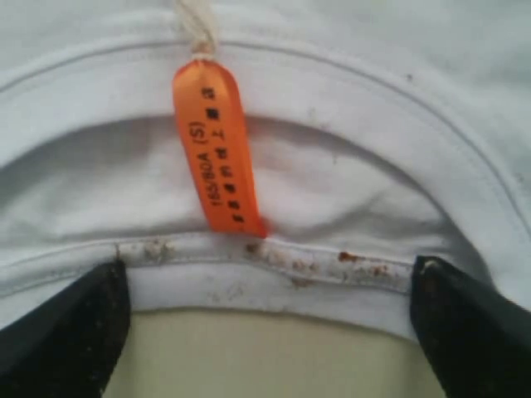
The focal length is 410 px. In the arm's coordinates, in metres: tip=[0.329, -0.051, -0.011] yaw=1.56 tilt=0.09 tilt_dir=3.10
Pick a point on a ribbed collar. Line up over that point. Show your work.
Ribbed collar: at (275, 286)
Where the gripper would land: (269, 285)
Offset right in the image ≈ 0.002 m
Offset up in the image ≈ -0.001 m
Image right, in the arm's axes = (cos(yaw), sin(yaw)) = (cos(1.56), sin(1.56)) = (0.011, 1.000)
Image up, in the arm's axes = (-sin(yaw), cos(yaw)) = (-1.000, 0.011)
Move = offset right × image right + offset up × image up = 0.002 × (0.011, 1.000) + (-0.001) × (-1.000, 0.011) = (0.001, 0.002) m
New position = tip + move = (0.329, -0.051) + (0.001, 0.002) = (0.330, -0.049) m
Distance to move = √(0.001² + 0.002²) = 0.002 m
Lined up before the move (within 0.02 m)? 0.002 < 0.02, so yes
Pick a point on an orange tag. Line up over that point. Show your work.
Orange tag: at (216, 148)
Where the gripper would land: (269, 285)
Offset right in the image ≈ -0.012 m
Offset up in the image ≈ 0.044 m
Image right, in the arm's axes = (cos(yaw), sin(yaw)) = (cos(1.56), sin(1.56)) = (0.011, 1.000)
Image up, in the arm's axes = (-sin(yaw), cos(yaw)) = (-1.000, 0.011)
Move = offset right × image right + offset up × image up = -0.012 × (0.011, 1.000) + 0.044 × (-1.000, 0.011) = (-0.044, -0.012) m
New position = tip + move = (0.329, -0.051) + (-0.044, -0.012) = (0.285, -0.063) m
Distance to move = √((-0.044)² + (-0.012)²) = 0.046 m
Lined up before the move (within 0.02 m)? 0.046 ≥ 0.02, so no
